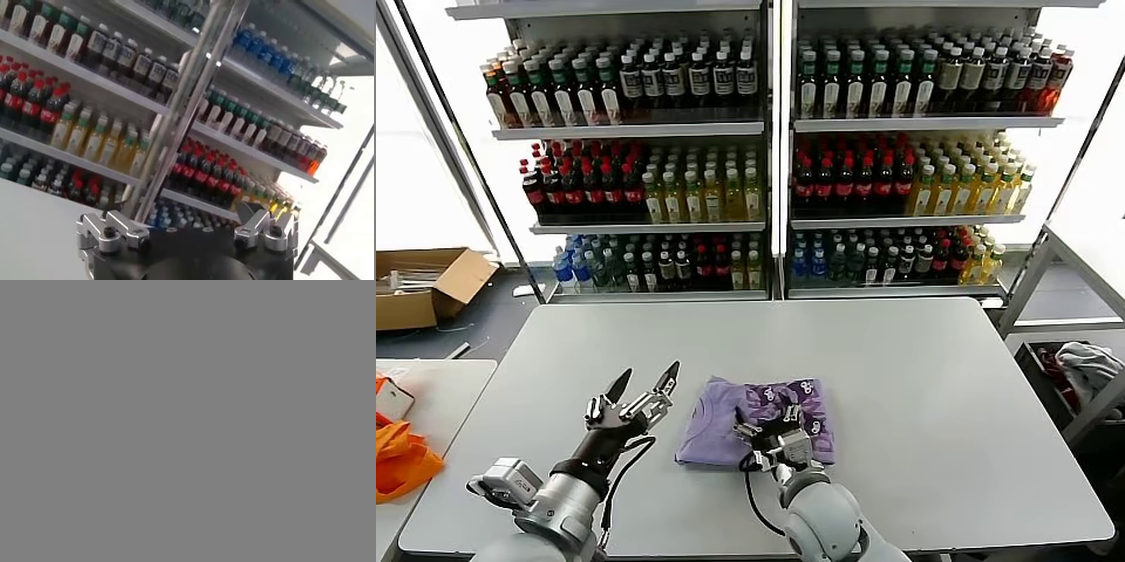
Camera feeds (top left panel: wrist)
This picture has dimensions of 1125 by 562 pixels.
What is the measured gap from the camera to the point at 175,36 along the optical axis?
3.857 feet

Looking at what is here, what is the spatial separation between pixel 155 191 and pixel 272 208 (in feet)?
2.394

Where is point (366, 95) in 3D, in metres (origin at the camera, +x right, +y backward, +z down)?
(1.340, -1.972, -0.332)

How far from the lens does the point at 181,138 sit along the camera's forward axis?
3.536 feet

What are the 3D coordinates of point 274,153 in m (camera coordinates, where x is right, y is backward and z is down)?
(0.478, -1.429, 0.075)

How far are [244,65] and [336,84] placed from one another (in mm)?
593

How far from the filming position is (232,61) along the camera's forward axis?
1.260 m

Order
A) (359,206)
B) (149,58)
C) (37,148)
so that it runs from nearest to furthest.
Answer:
(37,148)
(149,58)
(359,206)

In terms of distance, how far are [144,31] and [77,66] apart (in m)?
0.467

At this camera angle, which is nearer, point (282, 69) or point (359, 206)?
point (282, 69)

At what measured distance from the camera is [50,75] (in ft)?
4.137

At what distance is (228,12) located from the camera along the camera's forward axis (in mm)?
1057

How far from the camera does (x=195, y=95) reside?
105.5 cm

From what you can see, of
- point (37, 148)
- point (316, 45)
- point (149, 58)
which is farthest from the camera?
point (316, 45)

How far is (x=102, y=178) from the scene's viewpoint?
126.9 centimetres

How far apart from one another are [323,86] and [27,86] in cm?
150.8

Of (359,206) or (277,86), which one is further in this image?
(359,206)

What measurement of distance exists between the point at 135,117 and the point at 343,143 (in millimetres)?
1636

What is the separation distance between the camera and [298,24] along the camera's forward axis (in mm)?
1425

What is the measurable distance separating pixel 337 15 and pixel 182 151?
0.947 meters

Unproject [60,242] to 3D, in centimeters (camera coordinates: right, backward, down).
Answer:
(-22.8, -43.3, 18.5)

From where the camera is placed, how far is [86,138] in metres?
1.096

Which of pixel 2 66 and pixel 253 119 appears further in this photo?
pixel 253 119
